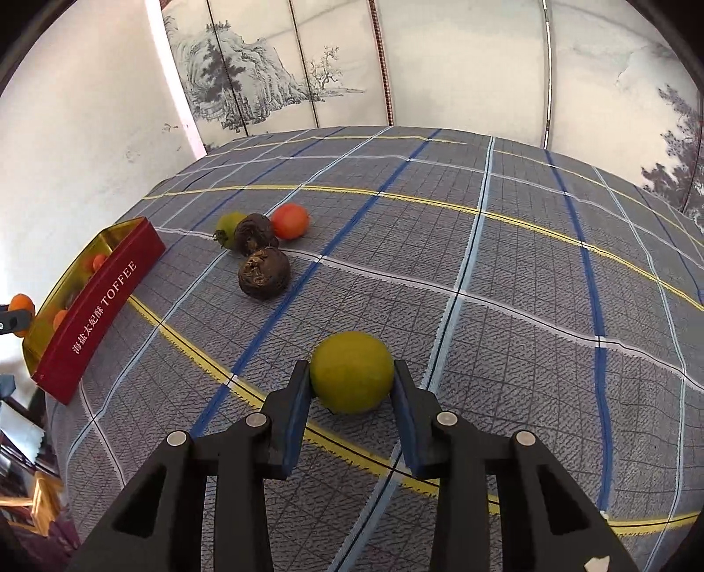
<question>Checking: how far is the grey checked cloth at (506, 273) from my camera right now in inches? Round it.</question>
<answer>~7 inches</answer>
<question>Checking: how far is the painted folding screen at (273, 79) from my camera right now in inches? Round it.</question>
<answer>~37 inches</answer>
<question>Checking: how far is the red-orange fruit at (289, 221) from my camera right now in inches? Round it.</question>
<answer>~8 inches</answer>
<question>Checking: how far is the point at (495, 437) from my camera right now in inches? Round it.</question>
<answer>~3 inches</answer>
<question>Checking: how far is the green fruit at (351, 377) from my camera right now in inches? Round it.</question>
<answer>~4 inches</answer>
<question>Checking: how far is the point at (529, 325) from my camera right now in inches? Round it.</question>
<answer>~5 inches</answer>
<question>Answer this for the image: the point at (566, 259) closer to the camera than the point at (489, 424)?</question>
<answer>no</answer>
